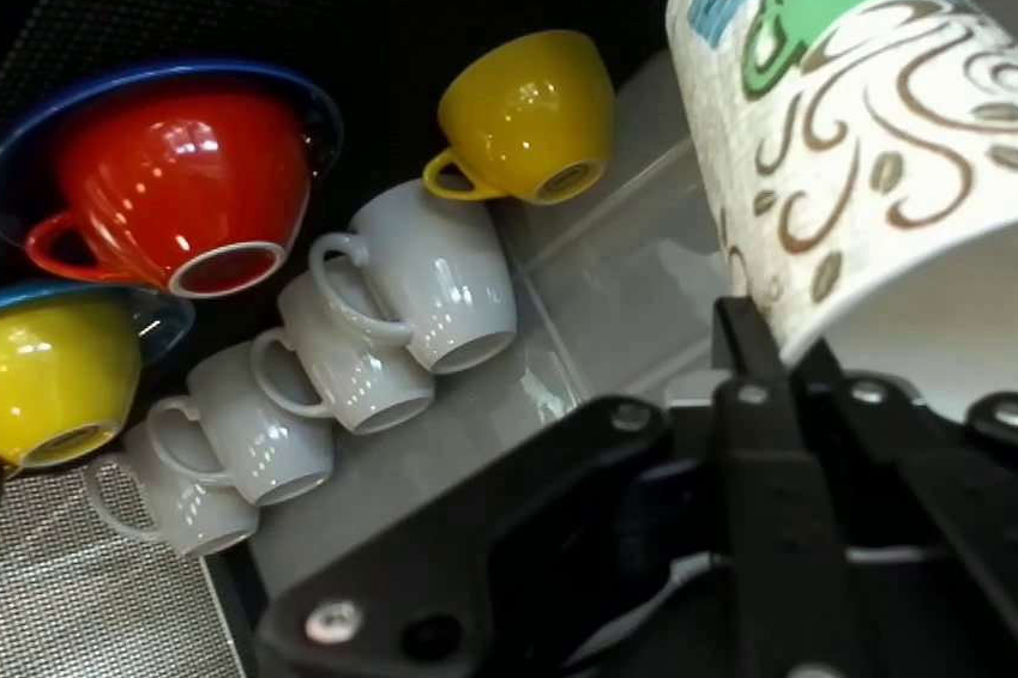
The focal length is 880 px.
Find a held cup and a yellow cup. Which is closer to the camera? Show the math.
Held cup: at (914, 90), depth ≈ 15.2 cm
Yellow cup: at (530, 109), depth ≈ 42.8 cm
Depths: 15.2 < 42.8
Closer: held cup
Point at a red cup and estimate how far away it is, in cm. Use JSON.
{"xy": [180, 174], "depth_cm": 32.3}
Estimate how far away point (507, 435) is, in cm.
57.4
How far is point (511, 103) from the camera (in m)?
0.428
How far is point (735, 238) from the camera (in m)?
0.175
